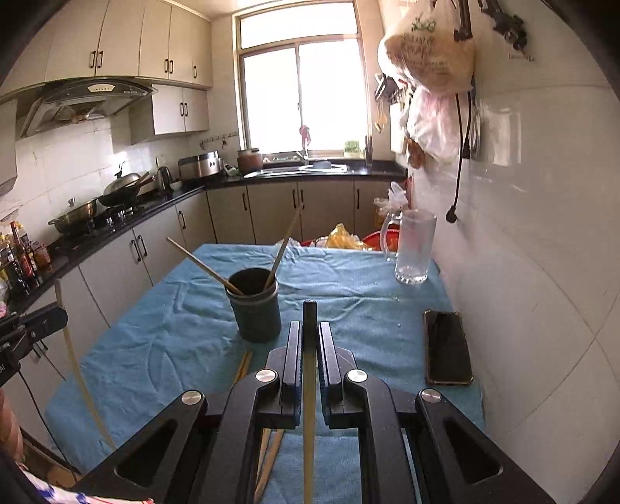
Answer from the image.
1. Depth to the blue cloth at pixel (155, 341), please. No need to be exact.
15 inches
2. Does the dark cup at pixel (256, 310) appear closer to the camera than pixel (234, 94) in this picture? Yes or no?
Yes
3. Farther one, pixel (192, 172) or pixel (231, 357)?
Pixel (192, 172)
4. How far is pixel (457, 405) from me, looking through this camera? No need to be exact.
9 inches
